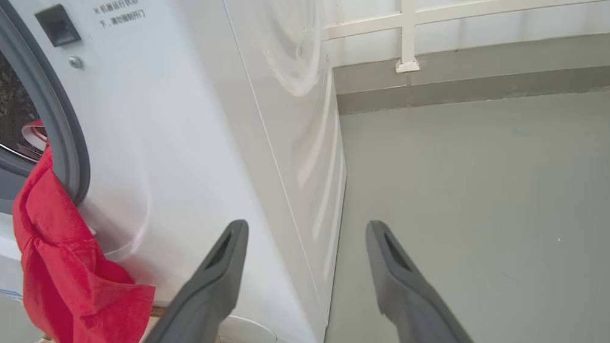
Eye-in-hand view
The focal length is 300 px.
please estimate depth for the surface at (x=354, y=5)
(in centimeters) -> 93.5 centimeters
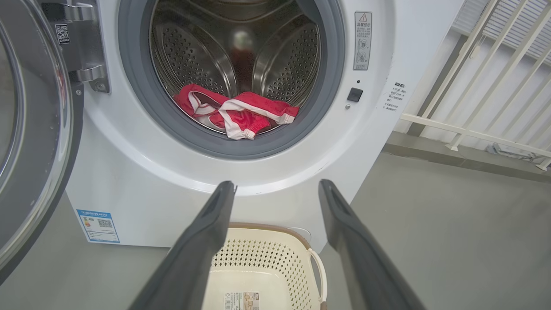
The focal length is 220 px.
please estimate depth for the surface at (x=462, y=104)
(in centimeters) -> 136.1 centimeters
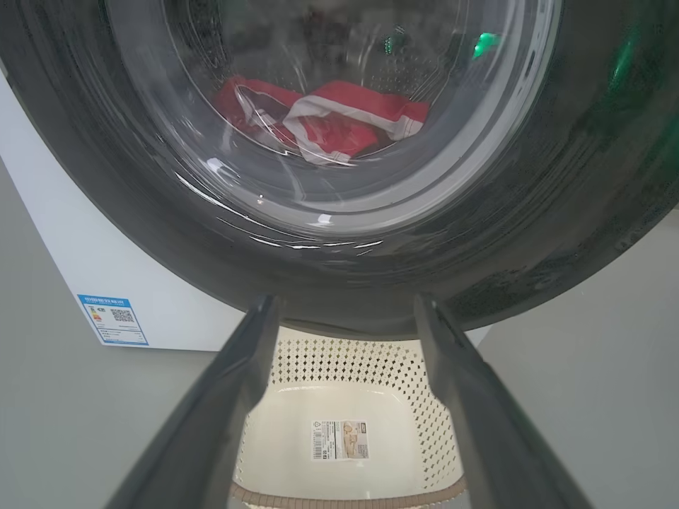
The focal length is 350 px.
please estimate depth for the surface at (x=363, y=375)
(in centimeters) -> 55.5 centimeters
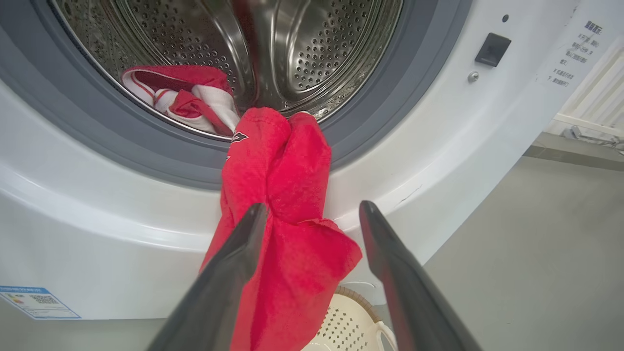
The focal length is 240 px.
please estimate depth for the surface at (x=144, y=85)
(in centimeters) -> 27.9 centimeters
